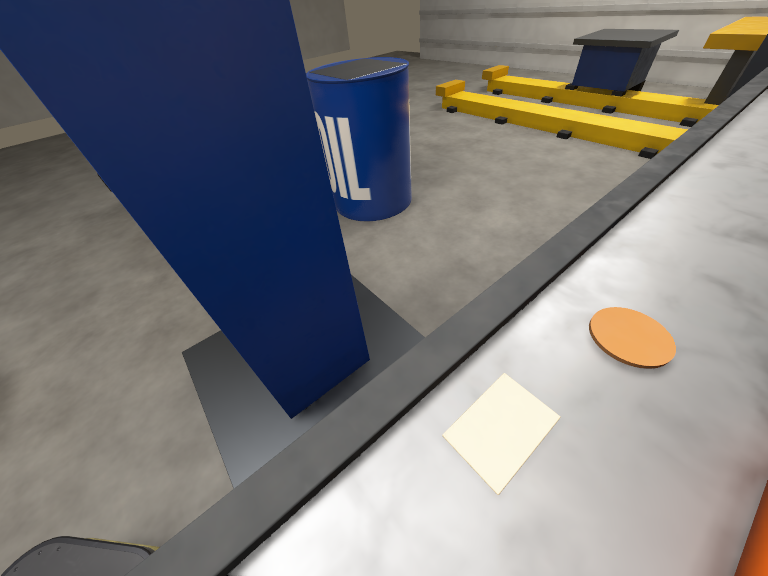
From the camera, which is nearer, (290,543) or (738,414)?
(290,543)

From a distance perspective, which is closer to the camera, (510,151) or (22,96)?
(510,151)

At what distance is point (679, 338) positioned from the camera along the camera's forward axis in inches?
11.57

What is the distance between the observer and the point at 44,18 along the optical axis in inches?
13.34

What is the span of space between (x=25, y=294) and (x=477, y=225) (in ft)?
9.609

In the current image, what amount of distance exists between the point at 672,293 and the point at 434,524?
34.8 cm

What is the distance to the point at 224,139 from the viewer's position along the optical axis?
20.02 inches

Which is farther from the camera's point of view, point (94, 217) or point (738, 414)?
point (94, 217)

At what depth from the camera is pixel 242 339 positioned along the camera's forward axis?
75.3cm

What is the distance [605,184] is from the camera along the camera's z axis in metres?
2.225

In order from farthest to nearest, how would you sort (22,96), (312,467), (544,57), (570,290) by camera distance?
(22,96), (544,57), (570,290), (312,467)

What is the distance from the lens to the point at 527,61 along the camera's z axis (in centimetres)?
479.2

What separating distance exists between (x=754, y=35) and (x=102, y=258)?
5.203 meters

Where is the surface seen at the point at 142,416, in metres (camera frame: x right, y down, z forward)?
(-1.014, 0.540, 1.263)

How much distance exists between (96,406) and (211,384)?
589 mm

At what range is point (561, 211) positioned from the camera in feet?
6.673

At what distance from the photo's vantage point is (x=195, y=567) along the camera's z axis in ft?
0.636

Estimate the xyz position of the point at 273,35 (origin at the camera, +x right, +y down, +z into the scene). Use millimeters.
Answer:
(-176, -401, 478)

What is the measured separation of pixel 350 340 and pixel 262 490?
0.840 m

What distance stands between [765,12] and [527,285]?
525.4cm

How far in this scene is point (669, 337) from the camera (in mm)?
290

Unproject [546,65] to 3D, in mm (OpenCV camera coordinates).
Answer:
(2496, -3418, 4622)

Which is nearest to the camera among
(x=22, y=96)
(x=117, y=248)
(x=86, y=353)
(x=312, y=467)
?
(x=312, y=467)
